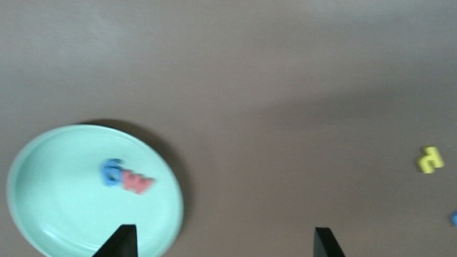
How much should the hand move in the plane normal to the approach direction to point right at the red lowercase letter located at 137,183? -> 4.9 inches to the left, 1.1 inches down
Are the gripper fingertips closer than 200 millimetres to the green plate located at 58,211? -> no
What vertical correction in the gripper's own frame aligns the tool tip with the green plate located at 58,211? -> 2.7 inches down
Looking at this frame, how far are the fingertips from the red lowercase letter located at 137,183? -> 9.9 inches
